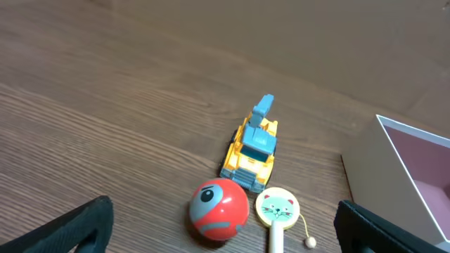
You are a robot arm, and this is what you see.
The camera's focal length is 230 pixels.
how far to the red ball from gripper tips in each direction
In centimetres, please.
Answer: Left: 0.5 centimetres; down: 8.3 centimetres; forward: 7.9 centimetres.
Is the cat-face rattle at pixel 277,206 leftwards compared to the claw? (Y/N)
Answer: N.
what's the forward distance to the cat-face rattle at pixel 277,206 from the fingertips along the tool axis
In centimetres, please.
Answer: 12.7 centimetres.
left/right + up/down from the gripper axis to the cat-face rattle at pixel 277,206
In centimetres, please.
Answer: Right: 6.0 centimetres; down: 12.7 centimetres.
